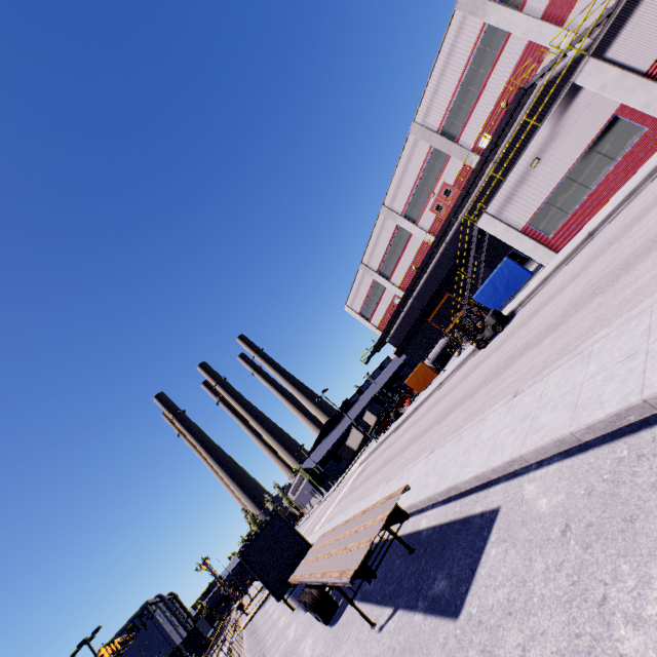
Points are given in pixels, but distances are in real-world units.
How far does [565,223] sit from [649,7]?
880 centimetres

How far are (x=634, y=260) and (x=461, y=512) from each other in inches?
317

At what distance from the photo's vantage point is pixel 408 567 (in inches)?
336

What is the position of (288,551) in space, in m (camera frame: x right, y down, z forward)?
(-1.96, 11.07, 16.28)

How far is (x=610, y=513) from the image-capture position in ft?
13.7

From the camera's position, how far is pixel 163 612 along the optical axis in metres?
76.8

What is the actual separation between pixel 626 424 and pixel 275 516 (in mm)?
16512

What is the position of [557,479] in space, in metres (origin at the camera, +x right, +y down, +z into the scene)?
(3.90, 2.57, 5.59)

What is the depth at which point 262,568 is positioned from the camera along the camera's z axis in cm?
1573

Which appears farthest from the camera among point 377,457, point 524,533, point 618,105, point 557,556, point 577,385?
point 377,457

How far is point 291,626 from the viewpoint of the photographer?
15680 millimetres

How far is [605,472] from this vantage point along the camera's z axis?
4750mm

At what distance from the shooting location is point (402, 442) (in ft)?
78.2

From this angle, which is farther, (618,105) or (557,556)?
(618,105)

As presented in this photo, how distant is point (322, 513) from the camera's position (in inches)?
1785

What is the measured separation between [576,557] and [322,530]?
2785 centimetres

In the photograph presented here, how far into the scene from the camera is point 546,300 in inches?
582

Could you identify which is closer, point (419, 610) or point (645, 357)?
point (645, 357)

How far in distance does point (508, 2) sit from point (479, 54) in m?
2.80

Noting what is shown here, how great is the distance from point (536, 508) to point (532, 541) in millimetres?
640

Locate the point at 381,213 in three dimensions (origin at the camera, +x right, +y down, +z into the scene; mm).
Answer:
(5598, -12228, 34781)

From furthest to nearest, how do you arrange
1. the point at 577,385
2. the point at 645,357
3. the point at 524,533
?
the point at 577,385 > the point at 524,533 > the point at 645,357
